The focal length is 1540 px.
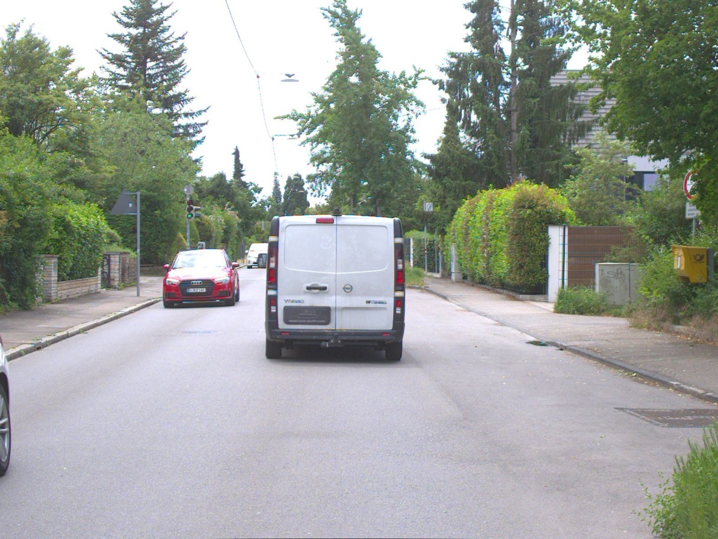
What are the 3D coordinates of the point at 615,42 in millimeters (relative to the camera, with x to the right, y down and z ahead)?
(3752, -3291, 22523)

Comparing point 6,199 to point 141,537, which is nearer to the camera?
point 141,537

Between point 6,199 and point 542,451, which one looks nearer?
point 542,451

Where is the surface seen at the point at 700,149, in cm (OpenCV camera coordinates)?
(504, -175, 2278)

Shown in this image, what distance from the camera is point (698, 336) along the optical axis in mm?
24193

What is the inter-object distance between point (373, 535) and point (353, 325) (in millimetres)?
11480

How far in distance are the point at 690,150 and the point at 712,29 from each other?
2.00 m

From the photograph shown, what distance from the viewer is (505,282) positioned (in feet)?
155

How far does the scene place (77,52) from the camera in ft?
180

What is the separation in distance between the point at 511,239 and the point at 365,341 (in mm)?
26669

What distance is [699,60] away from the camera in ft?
71.4

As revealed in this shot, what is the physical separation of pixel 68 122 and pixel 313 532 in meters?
48.1

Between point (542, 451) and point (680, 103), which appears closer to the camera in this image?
point (542, 451)

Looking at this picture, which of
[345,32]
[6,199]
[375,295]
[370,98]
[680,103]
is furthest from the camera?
[345,32]

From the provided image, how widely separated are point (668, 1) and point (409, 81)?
44387 millimetres

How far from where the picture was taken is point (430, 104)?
193ft

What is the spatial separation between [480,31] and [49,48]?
751 inches

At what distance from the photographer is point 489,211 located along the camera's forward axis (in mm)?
52136

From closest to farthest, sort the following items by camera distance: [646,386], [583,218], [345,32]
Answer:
[646,386]
[583,218]
[345,32]

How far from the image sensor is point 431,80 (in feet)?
221

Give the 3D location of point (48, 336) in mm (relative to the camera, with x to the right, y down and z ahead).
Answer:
(-5164, 1104, 25480)

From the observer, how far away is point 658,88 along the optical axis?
74.5 ft

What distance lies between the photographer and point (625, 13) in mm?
23547
